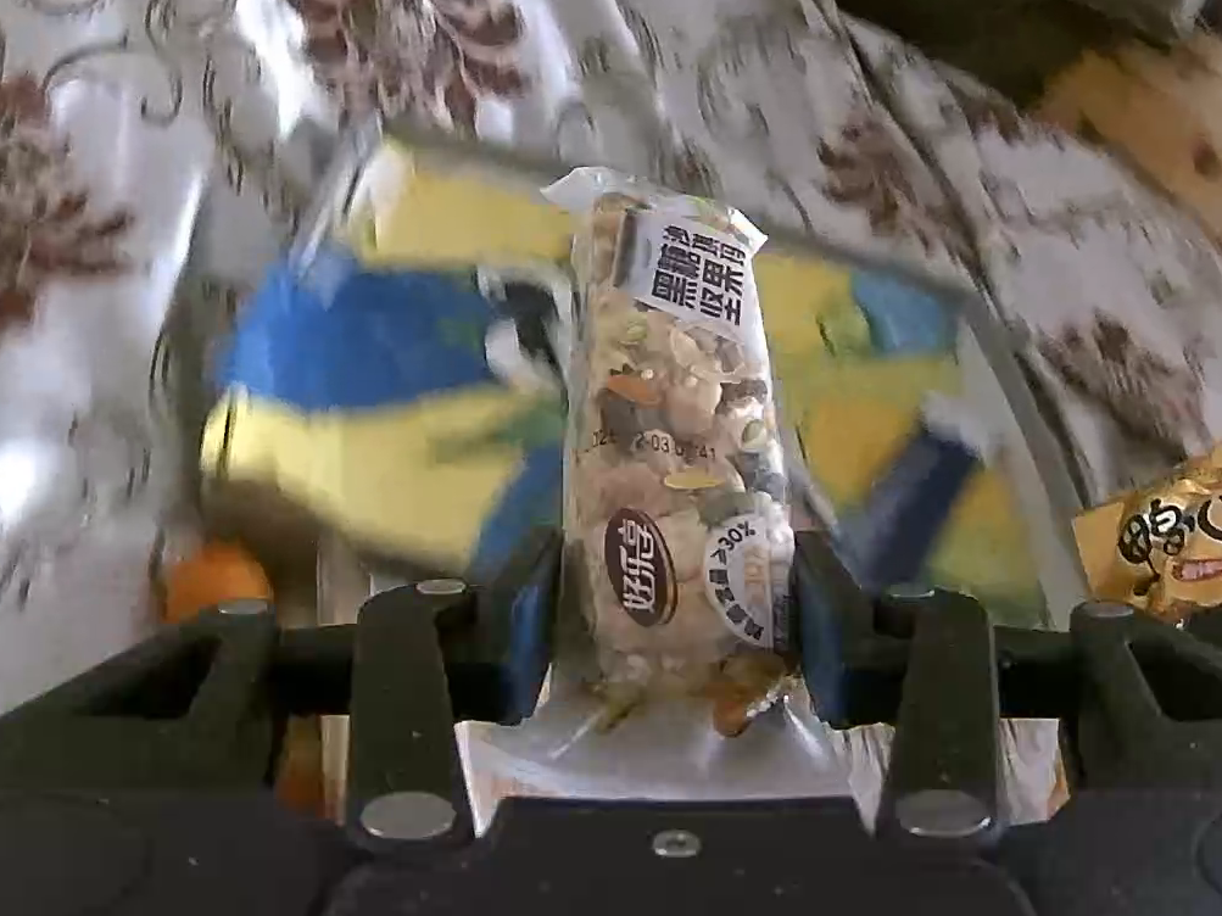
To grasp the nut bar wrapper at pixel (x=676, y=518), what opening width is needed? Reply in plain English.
Something like 1.4 inches.
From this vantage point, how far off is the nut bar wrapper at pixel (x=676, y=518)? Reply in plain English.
Estimated at 5.5 inches.
